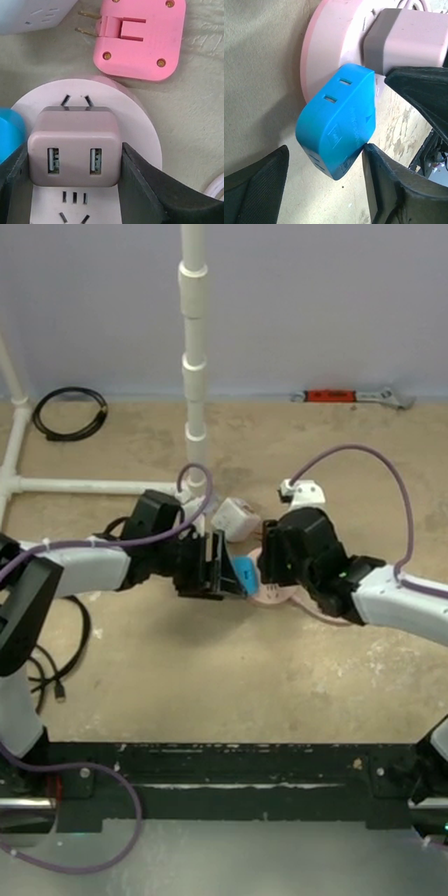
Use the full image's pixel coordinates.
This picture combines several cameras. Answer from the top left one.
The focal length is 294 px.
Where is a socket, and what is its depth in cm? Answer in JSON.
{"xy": [136, 124], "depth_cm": 16.4}
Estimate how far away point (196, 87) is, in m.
0.200
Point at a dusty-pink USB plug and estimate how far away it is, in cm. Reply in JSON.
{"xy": [74, 148], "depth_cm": 12.2}
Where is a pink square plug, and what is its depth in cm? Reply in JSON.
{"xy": [140, 30], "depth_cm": 19.3}
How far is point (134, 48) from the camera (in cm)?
19.3
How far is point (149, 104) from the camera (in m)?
0.204
